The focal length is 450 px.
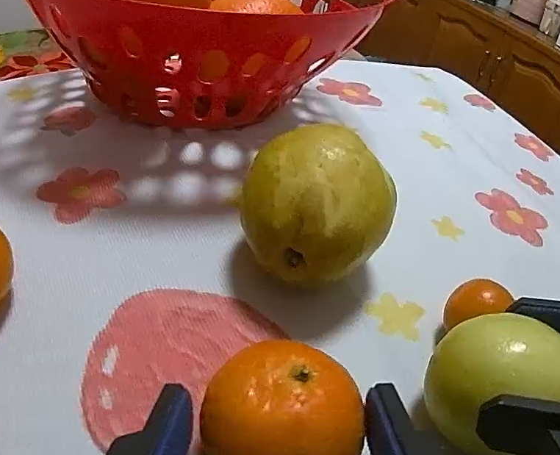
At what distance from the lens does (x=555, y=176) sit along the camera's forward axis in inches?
13.38

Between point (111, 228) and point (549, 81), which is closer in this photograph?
point (111, 228)

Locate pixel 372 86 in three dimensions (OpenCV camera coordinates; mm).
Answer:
(82, -128, 387)

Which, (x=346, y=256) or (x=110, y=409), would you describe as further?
(x=346, y=256)

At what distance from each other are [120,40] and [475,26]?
1.618 metres

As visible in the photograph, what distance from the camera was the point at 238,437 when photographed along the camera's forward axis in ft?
0.328

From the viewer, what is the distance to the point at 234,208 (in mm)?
217

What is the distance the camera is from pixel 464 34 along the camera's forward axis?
1.493m

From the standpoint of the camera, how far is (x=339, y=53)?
241 millimetres

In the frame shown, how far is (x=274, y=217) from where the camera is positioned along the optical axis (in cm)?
15.6

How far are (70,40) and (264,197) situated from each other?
0.141m

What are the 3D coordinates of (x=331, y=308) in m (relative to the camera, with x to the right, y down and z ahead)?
(0.021, 0.032, 0.179)

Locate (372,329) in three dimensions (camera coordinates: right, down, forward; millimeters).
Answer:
(37, 40, 174)

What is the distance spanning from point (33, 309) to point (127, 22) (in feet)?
0.413

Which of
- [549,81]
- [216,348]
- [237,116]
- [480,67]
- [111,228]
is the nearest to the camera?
[216,348]

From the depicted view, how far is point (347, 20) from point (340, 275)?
0.411 feet

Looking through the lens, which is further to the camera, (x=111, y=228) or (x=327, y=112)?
(x=327, y=112)

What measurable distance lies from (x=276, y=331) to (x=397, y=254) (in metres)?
0.079

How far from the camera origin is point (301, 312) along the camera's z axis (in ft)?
0.574

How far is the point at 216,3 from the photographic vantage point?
249 mm

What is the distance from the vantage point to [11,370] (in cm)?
12.9

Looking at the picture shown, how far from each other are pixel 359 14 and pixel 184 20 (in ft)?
0.280

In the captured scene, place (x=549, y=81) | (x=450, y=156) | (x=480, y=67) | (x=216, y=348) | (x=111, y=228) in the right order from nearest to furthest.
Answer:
(x=216, y=348) → (x=111, y=228) → (x=450, y=156) → (x=549, y=81) → (x=480, y=67)
